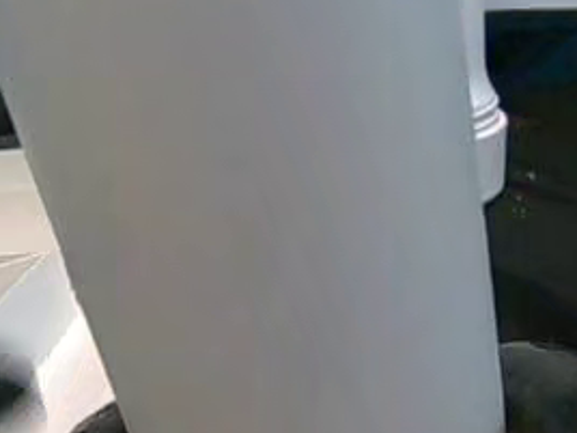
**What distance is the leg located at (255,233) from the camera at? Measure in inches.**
2.4 in

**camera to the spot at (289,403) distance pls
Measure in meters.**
0.063 m

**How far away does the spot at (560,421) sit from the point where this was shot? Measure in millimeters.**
70 mm

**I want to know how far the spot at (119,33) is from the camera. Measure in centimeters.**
5.8 cm

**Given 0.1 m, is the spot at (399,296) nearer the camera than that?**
yes

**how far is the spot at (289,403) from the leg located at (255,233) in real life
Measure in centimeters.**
1.3 cm

